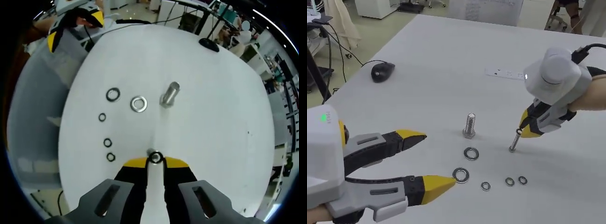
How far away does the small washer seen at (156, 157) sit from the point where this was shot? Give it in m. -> 0.127
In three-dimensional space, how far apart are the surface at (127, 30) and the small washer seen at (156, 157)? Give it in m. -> 0.452
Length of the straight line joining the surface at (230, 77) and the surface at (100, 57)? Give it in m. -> 0.470
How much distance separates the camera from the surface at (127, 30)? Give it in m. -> 0.291
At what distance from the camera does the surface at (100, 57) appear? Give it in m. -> 0.236
